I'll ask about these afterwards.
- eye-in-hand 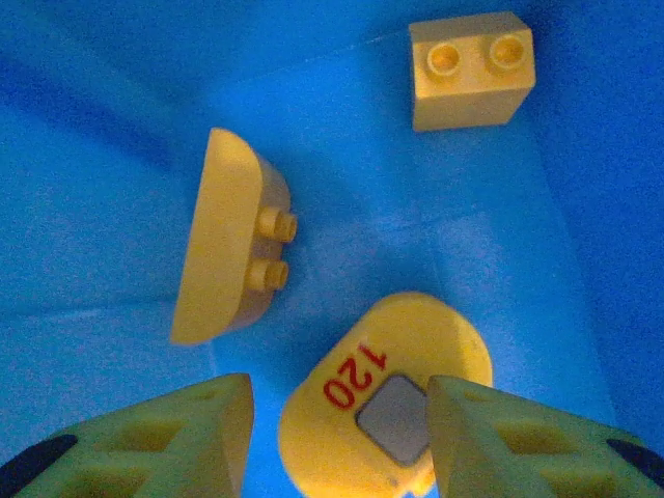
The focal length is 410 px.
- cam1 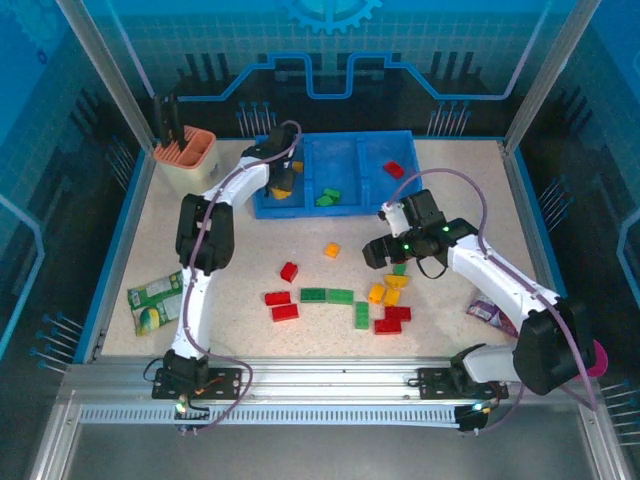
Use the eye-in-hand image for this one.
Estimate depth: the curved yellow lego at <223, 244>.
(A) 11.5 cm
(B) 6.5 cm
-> A
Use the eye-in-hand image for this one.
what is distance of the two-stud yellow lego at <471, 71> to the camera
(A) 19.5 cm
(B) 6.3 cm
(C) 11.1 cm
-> C
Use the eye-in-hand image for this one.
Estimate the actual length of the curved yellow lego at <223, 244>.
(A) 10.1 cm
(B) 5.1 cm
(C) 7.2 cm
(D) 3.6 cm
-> B
